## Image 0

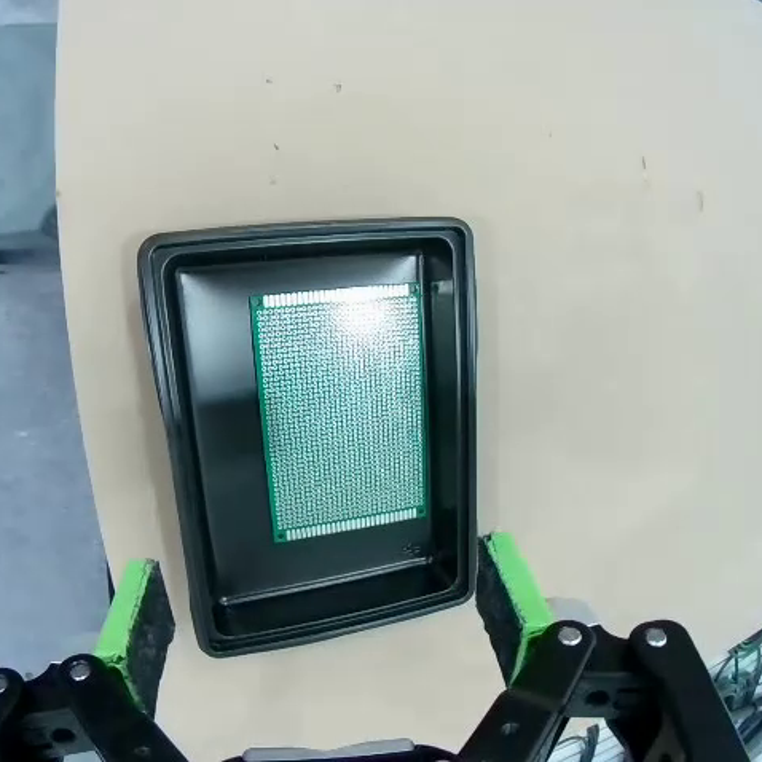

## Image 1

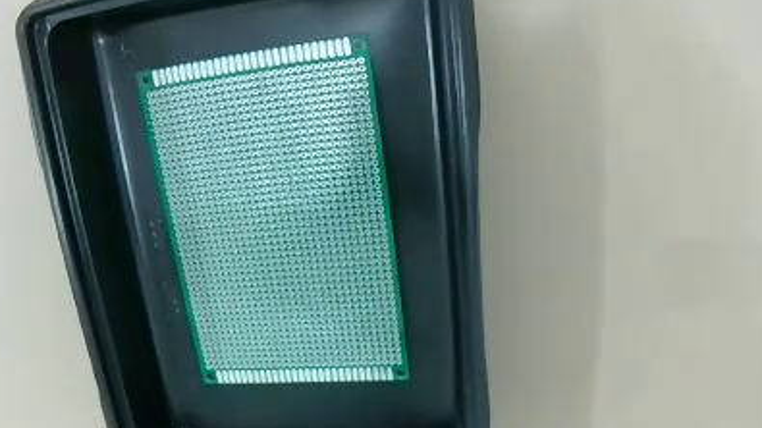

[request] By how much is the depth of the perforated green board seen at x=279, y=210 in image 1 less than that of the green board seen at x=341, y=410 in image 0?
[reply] 3.8 centimeters
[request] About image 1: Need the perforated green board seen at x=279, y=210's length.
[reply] 11.8 centimeters
